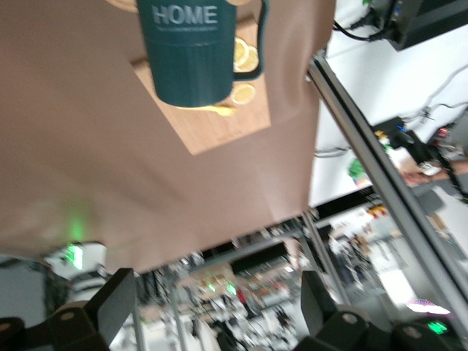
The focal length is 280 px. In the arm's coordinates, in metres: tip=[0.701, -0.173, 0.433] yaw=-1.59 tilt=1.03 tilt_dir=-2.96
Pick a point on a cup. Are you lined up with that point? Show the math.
Cup: pixel (186, 55)
Spot straight below the gripper: (159, 88)
Gap right in the picture ≈ 0.027 m
Gap up in the picture ≈ 0.032 m
Picture right, in the arm's axes = (cos(yaw), sin(yaw)) = (cos(-1.59), sin(-1.59)) = (-0.019, -1.000)
Picture up, in the arm's axes = (-sin(yaw), cos(yaw)) = (1.000, -0.019)
Move = gap right * picture right + gap up * picture up = 0.027 * (-0.019, -1.000) + 0.032 * (1.000, -0.019) = (0.031, -0.028) m
New position = tip + move = (0.701, -0.173) + (0.031, -0.028) = (0.732, -0.201) m
Length of the move = sqrt(0.031^2 + (-0.028)^2) = 0.042 m
Lined up (within 0.02 m)? 0.042 >= 0.02, so no
